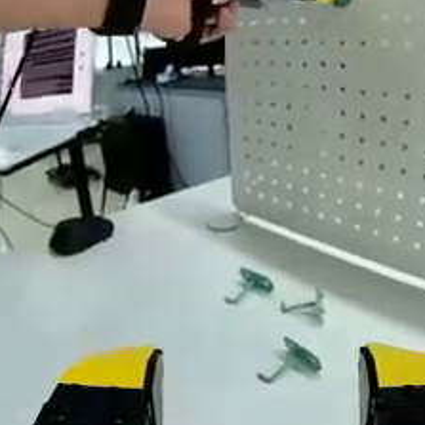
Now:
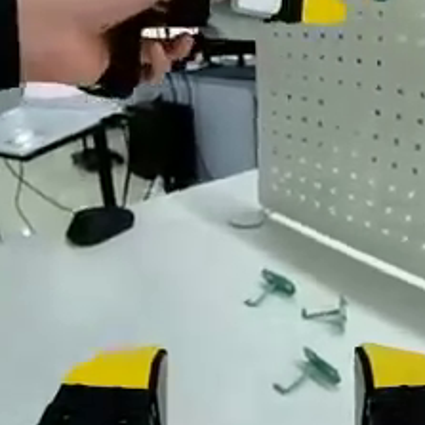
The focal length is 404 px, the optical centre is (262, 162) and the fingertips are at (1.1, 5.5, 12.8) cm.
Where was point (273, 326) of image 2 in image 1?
[253, 321]
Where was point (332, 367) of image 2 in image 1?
[313, 355]
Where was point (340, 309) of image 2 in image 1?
[316, 302]
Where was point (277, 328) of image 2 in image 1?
[257, 322]
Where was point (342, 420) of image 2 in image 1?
[336, 413]
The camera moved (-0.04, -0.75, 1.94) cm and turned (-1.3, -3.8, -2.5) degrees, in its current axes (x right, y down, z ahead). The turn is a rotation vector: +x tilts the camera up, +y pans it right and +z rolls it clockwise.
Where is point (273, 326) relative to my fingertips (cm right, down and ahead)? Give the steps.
Same point in image 1: (253, 321)
Lens distortion: too large to triangulate
Estimated depth ≈ 35.6 cm
Right of the camera ≈ 1.1 cm
Down from the camera ≈ 15.4 cm
Offset = (right, down, depth) - fingertips = (1.1, 15.4, 35.6) - (1.1, 5.5, 12.8) = (0.0, 9.9, 22.8) cm
Would the fingertips close on that exact spot? no
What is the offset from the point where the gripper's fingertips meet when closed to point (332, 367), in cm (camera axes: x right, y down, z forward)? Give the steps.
Same point in image 1: (313, 355)
Lens distortion: too large to triangulate
Estimated depth ≈ 28.5 cm
Right of the camera ≈ 5.5 cm
Down from the camera ≈ 16.1 cm
Offset = (right, down, depth) - fingertips = (5.5, 16.1, 28.5) - (1.1, 5.5, 12.8) = (4.4, 10.6, 15.7) cm
Would the fingertips close on that exact spot? no
